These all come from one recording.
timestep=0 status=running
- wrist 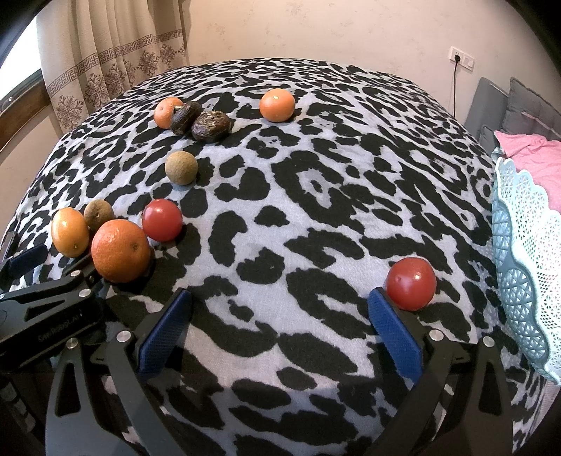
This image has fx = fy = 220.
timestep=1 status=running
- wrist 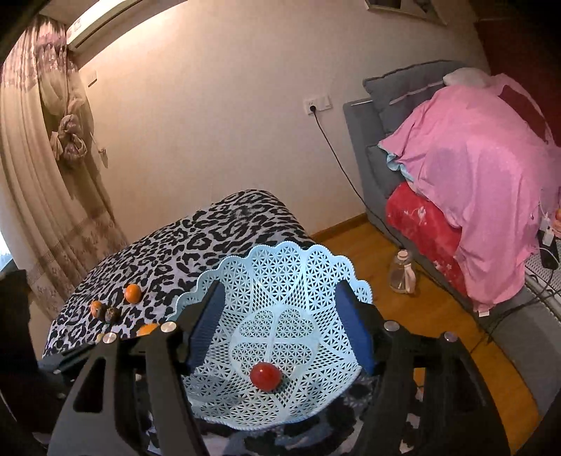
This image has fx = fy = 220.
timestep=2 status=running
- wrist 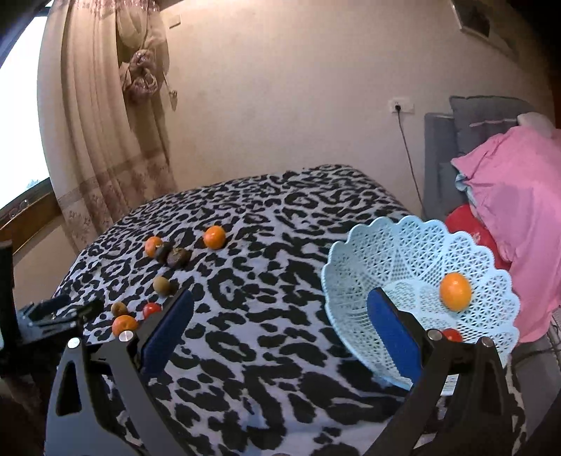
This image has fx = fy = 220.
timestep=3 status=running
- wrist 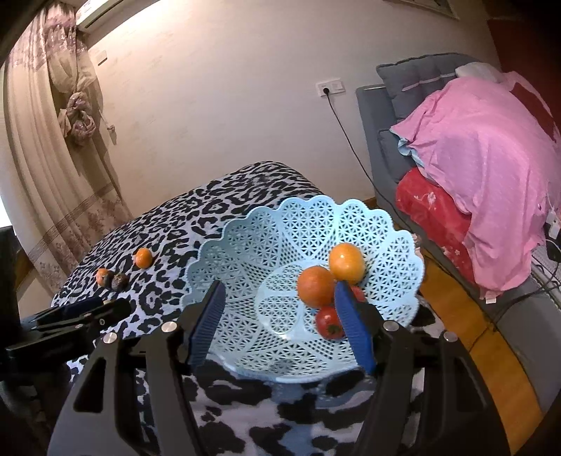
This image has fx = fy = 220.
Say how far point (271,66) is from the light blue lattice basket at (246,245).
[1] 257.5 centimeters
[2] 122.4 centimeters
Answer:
2
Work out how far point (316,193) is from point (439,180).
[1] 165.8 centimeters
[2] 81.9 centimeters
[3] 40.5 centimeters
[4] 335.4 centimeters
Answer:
2
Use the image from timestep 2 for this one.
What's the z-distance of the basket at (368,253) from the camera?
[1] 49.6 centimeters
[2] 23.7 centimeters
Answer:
2
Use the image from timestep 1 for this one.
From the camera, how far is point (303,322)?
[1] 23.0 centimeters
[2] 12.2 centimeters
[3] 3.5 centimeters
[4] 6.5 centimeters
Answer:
1
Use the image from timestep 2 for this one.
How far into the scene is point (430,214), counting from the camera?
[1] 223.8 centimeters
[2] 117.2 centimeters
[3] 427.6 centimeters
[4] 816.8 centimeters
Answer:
2
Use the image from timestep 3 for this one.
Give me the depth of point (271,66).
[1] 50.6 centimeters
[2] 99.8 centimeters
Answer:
2
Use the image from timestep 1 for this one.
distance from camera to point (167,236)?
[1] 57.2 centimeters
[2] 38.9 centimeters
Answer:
1
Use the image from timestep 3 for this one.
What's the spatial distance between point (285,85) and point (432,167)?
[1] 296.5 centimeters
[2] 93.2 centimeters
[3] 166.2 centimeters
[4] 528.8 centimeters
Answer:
2
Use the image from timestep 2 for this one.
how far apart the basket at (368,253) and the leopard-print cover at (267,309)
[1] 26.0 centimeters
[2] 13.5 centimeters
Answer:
2
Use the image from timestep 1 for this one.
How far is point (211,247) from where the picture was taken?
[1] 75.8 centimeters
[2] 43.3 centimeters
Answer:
2
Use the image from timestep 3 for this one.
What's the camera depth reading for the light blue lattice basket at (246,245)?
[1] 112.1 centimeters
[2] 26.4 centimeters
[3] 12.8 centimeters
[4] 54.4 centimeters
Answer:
2
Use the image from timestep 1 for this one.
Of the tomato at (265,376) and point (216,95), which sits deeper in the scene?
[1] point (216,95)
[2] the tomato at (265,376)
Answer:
1
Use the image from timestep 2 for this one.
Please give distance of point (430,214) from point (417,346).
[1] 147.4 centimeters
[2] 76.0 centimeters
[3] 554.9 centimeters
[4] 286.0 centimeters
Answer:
1
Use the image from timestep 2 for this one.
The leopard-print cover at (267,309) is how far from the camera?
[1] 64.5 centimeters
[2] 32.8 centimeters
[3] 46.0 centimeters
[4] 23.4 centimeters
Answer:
4
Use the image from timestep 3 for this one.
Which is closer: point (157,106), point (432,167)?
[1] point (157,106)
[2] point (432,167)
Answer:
2
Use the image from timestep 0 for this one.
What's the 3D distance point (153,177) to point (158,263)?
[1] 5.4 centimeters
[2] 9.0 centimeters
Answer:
2
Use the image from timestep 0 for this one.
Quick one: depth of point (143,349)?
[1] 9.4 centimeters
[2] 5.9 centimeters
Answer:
2
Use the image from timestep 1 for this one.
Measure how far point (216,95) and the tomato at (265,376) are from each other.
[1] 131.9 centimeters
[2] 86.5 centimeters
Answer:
1
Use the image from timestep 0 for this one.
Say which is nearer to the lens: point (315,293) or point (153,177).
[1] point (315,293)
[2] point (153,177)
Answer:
1
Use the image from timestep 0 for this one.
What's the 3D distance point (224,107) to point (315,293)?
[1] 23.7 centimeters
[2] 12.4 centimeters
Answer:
1
